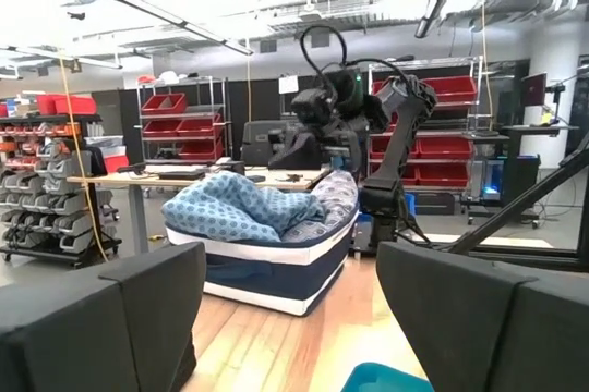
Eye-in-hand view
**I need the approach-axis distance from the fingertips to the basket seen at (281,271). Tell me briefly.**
334 millimetres in the pointing direction.

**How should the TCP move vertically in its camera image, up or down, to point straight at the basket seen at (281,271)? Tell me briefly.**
It's down.

